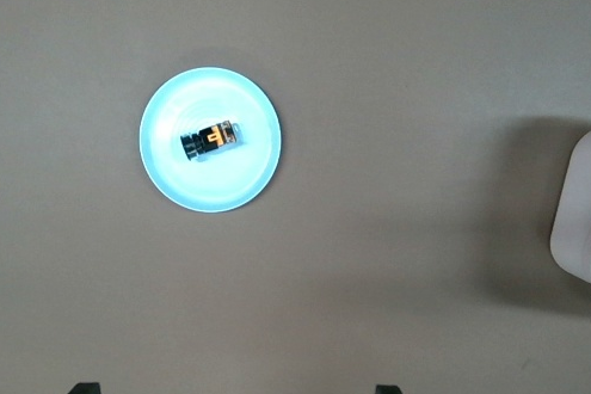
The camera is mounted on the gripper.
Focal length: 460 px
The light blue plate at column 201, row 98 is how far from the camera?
0.60 m.

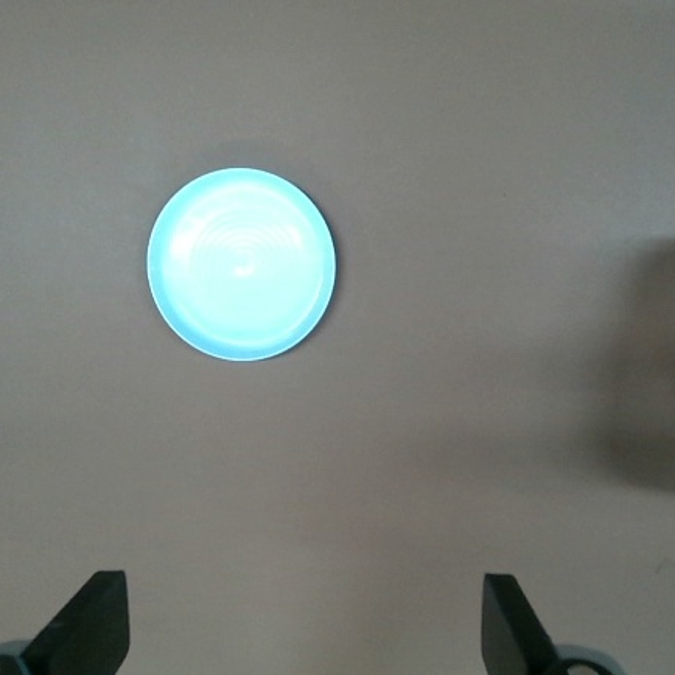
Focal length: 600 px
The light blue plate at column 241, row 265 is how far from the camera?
0.60 m.

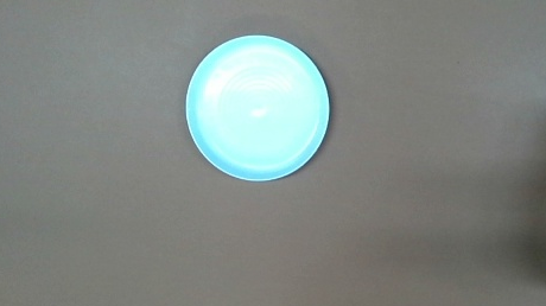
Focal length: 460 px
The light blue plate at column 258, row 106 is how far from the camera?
0.60 m.

